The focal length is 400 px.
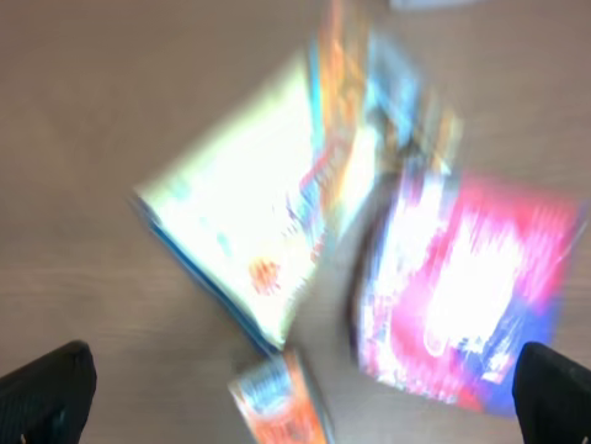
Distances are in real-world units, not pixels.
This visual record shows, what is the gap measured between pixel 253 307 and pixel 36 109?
280mm

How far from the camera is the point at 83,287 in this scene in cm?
35.3

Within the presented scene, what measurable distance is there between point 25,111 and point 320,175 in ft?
0.946

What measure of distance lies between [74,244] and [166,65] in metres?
0.187

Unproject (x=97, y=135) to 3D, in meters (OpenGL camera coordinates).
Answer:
(-0.185, 0.081, -0.374)

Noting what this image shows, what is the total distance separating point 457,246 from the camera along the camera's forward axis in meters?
0.299

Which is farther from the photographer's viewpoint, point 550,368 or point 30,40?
point 30,40

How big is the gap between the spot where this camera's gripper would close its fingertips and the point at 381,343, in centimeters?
20.9

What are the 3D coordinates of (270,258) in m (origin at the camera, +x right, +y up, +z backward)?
(-0.022, -0.032, -0.350)

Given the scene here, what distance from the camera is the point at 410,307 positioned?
0.950 feet

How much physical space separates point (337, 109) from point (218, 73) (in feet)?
0.389

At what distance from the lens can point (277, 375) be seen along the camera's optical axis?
1.035 ft

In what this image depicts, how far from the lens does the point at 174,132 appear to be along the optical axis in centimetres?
37.2

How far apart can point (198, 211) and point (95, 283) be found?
0.111 meters

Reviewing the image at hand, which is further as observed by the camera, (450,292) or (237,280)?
(237,280)

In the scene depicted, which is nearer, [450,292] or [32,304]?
[450,292]

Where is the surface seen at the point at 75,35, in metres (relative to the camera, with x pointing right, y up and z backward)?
(-0.216, 0.183, -0.390)

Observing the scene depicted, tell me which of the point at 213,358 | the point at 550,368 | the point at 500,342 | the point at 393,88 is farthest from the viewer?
the point at 393,88

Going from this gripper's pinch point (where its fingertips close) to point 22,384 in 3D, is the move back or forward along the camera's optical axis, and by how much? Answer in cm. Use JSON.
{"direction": "back", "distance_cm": 2.2}

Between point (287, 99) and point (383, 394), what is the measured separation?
0.273 meters

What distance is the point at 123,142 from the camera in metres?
0.372

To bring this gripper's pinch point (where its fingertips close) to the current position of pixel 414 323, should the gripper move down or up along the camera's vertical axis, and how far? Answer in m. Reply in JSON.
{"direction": "down", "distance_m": 0.039}

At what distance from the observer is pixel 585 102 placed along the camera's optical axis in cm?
36.3

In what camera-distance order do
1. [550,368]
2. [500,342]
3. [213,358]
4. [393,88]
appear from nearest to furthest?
1. [550,368]
2. [500,342]
3. [213,358]
4. [393,88]

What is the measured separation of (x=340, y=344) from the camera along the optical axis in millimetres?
339

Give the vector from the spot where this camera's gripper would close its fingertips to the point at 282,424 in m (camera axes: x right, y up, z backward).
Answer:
(-0.009, -0.122, -0.211)

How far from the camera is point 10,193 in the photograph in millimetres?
368
